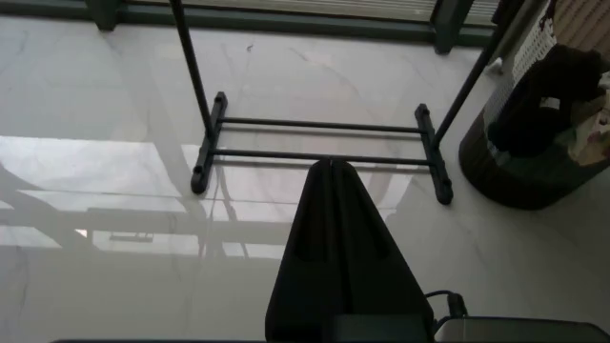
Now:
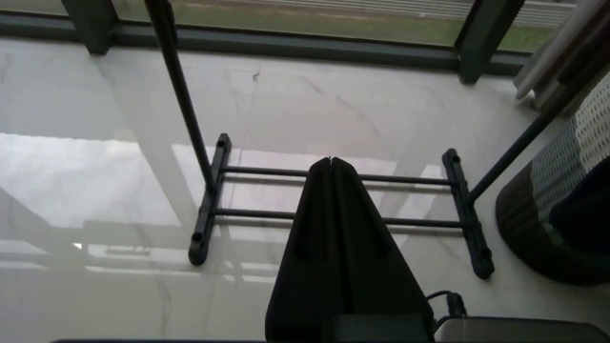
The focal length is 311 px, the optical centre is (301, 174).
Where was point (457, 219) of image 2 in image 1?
[424, 158]
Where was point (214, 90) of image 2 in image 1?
[212, 59]
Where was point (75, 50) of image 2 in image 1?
[86, 28]
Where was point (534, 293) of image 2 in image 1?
[488, 216]
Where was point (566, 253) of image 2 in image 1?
[509, 173]
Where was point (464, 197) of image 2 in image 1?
[431, 142]
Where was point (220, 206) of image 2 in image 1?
[218, 147]
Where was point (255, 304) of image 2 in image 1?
[248, 222]
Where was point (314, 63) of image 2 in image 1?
[302, 37]
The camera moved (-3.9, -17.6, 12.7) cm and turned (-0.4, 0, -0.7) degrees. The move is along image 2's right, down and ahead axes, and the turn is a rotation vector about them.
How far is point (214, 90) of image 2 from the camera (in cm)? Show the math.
Match in image 1: (212, 59)
Lens distortion: small
With the camera's turn undone = (212, 59) rotated by (0.4, 0, 0.7) degrees = (213, 55)
Parallax in y = 55 - 90 = -35 px
Pixels from centre = 55 - 174 = -119 px
Depth = (focal length * move down - pixels from centre * move ahead) / parallax = (311 * (-17.6) - (-119) * 12.7) / (-35) = (-5473.6 - (-1511.3)) / (-35) = -3962.3 / (-35) = 113.2 cm
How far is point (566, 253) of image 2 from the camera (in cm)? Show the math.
Match in image 1: (509, 173)
Lens distortion: small
With the camera's turn undone = (509, 173) rotated by (0.4, 0, 0.7) degrees = (509, 173)
Parallax in y = 173 - 253 = -80 px
Pixels from centre = 173 - 174 = -1 px
Depth = (focal length * move down - pixels from centre * move ahead) / parallax = (311 * (-17.6) - (-1) * 12.7) / (-80) = (-5473.6 - (-12.7)) / (-80) = -5460.9 / (-80) = 68.3 cm
